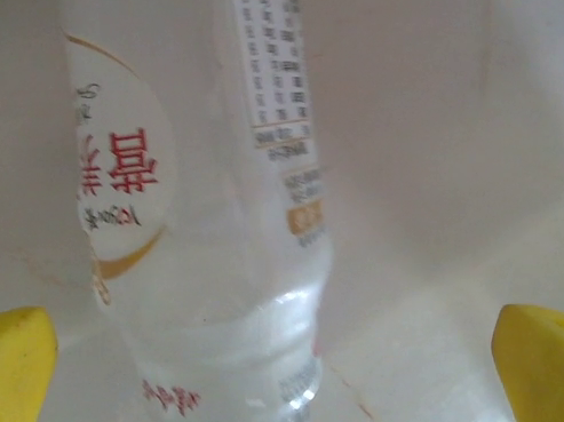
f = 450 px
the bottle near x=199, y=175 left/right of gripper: left
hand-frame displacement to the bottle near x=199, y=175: left by 1.6 cm / up by 2.7 cm / forward by 1.7 cm
